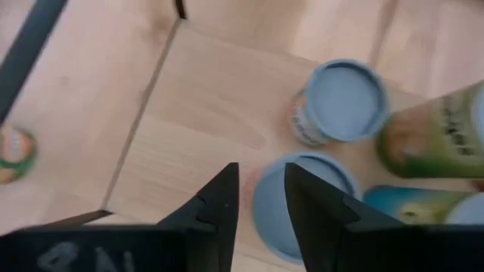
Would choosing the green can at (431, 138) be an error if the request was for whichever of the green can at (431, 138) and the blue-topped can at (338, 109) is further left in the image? yes
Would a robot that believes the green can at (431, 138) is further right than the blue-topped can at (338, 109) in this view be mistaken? no
